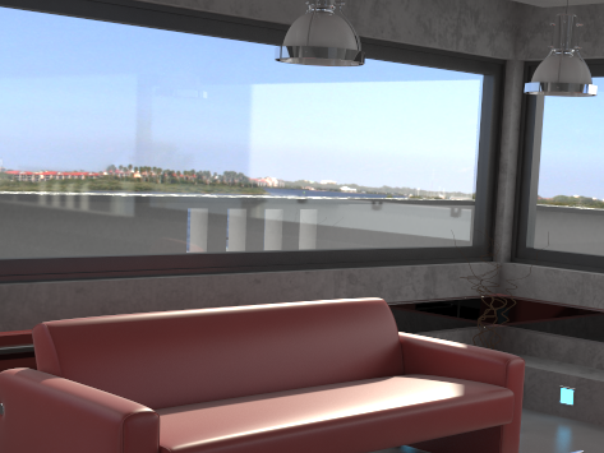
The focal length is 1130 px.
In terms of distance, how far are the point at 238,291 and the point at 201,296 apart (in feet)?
0.91

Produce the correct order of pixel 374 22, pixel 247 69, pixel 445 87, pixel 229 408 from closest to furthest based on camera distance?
pixel 229 408
pixel 247 69
pixel 374 22
pixel 445 87

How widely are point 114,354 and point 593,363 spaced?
13.1ft

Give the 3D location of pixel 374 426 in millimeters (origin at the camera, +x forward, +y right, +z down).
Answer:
(5173, 336, 926)

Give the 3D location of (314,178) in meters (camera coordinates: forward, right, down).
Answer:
(7.34, 0.08, -0.31)

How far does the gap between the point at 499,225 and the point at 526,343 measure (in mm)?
917

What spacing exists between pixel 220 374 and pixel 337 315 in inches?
36.4

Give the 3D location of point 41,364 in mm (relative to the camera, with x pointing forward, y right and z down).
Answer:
(5115, -1173, 623)

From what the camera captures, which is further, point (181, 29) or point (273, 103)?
point (273, 103)

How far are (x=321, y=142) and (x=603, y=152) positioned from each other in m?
2.14

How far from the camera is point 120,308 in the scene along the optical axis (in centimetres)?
622

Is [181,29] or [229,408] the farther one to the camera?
[181,29]

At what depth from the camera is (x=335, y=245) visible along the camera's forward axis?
24.6 ft

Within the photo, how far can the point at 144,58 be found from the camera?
21.0ft

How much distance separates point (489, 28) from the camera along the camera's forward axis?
8.18 metres

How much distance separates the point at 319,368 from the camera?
19.8 feet

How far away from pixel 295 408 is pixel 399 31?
3.25 m

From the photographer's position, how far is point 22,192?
5946 millimetres

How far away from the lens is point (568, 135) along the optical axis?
8272 millimetres

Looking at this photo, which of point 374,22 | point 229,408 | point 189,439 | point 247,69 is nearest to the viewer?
point 189,439

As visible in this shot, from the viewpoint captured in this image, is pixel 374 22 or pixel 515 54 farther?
pixel 515 54

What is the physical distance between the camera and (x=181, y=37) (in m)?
6.56

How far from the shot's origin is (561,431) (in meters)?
7.17
